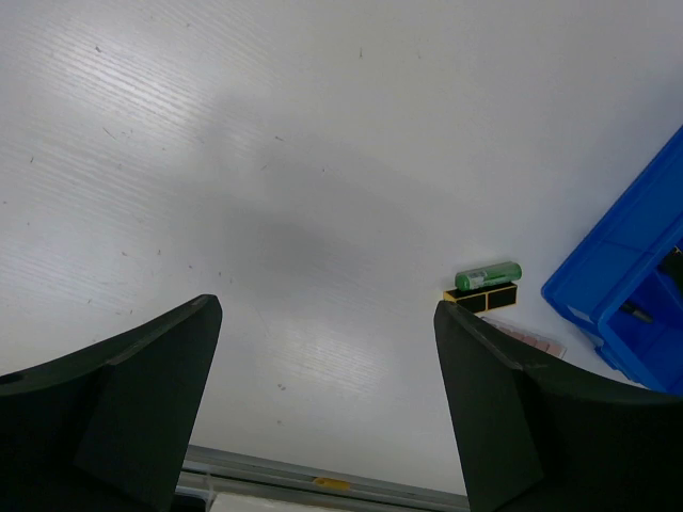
<question>From where this photo was taken, how far away is the spot at pixel (409, 344)? In centimeters, please. Format: JSON</question>
<answer>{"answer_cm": 44}</answer>
<question>From where this photo was taken, how far away is the spot at pixel (327, 269)? In centimeters, please. Format: JSON</question>
<answer>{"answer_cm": 39}</answer>
<question>From where this photo was taken, how far away is the spot at pixel (577, 123)? In centimeters, please. Format: JSON</question>
<answer>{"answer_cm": 42}</answer>
<question>From where this photo was taken, how far away is the spot at pixel (464, 229)? In centimeters, please. Format: JSON</question>
<answer>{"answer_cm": 42}</answer>
<question>From where this photo was taken, how far away is the spot at pixel (163, 447)? In centimeters, please. Format: JSON</question>
<answer>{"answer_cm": 10}</answer>
<question>From where this photo was taken, how far away is the spot at pixel (539, 41)? In centimeters, please. Format: JSON</question>
<answer>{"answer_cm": 38}</answer>
